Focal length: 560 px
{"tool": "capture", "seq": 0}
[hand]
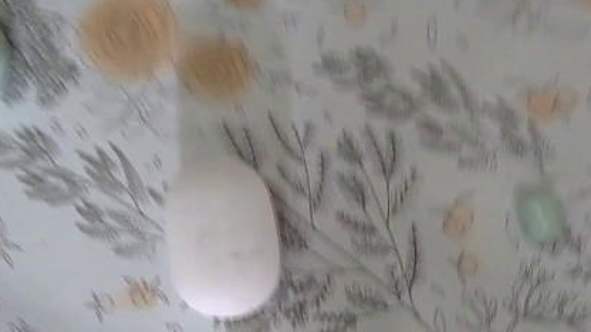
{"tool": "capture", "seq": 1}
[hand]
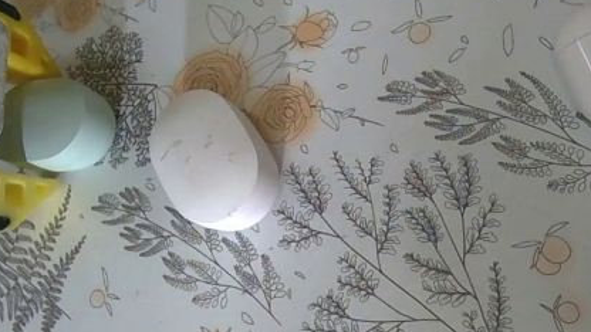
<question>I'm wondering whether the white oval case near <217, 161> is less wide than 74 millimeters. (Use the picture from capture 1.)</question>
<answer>Yep.</answer>
